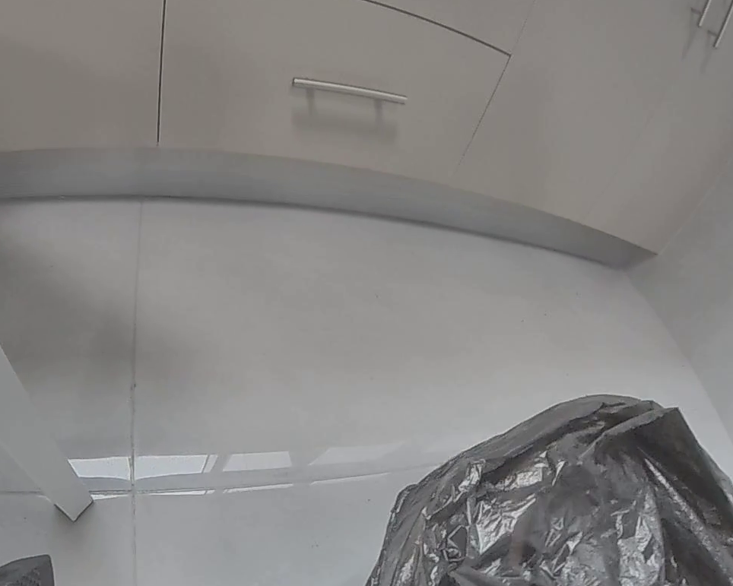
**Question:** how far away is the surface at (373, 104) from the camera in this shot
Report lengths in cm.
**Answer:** roughly 54 cm

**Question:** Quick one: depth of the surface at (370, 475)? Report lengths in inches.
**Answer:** roughly 15 in

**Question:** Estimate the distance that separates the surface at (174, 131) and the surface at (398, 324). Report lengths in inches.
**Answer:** roughly 15 in

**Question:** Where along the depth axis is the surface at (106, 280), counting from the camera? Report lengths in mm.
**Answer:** roughly 411 mm

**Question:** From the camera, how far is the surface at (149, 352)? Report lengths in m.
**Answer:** roughly 0.36 m

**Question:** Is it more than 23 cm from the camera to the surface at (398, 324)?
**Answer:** yes

